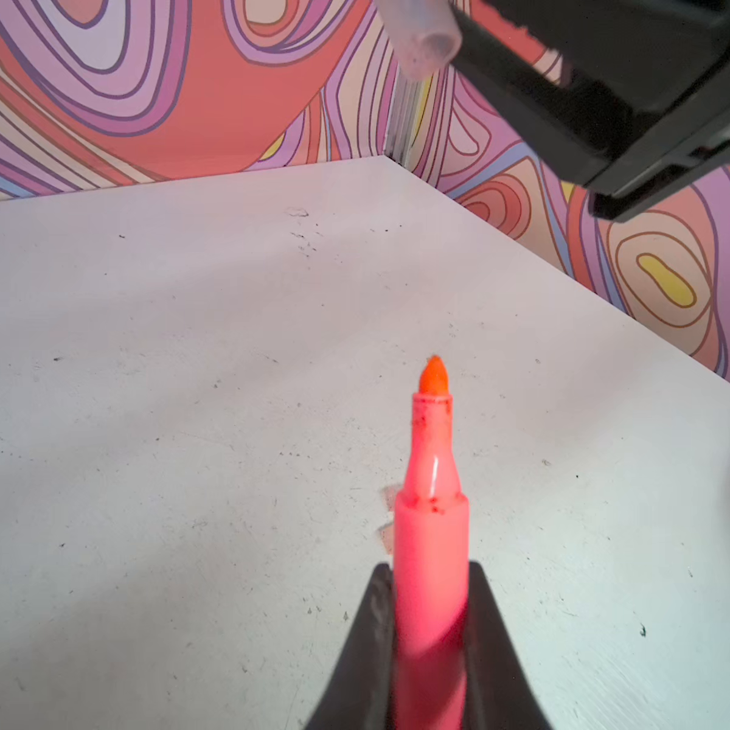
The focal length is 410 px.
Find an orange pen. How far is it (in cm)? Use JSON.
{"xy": [437, 594], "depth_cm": 7.1}
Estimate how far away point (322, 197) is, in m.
0.565
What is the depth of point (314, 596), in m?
0.230
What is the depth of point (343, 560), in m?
0.247
